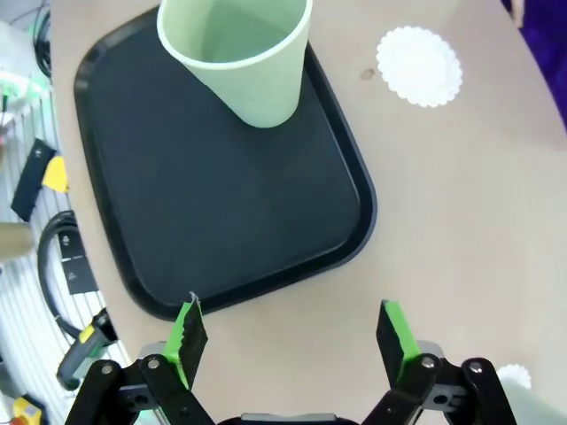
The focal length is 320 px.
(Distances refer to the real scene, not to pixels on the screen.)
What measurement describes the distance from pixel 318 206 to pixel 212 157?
0.112 metres

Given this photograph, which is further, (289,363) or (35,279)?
(35,279)

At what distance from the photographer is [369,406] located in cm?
29.8

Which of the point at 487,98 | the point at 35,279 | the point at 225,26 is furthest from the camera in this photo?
the point at 35,279

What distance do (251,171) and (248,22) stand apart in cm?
13.5

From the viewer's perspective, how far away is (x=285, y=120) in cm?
29.6

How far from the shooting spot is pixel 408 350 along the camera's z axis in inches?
3.80

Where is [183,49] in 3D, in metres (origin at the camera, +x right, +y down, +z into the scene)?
(-0.067, -0.111, 0.180)

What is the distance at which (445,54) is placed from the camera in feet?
0.934

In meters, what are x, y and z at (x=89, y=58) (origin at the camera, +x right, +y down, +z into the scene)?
(-0.237, -0.194, 0.299)

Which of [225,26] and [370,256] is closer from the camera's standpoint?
[225,26]

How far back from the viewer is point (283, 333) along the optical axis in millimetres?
302

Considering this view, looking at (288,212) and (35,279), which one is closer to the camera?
(288,212)

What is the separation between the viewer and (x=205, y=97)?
298 millimetres

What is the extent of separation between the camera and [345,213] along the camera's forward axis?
11.60 inches

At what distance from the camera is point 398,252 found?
29.3 cm

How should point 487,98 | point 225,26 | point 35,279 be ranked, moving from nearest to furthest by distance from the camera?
point 225,26 → point 487,98 → point 35,279

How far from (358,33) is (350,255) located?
0.228 m

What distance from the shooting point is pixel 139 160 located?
11.95 inches

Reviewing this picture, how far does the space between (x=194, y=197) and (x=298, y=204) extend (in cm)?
10.0

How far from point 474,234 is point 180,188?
297 mm

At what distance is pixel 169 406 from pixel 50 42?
493mm

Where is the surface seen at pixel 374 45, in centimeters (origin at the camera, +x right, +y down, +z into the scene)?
(8.9, -18.1, 29.0)
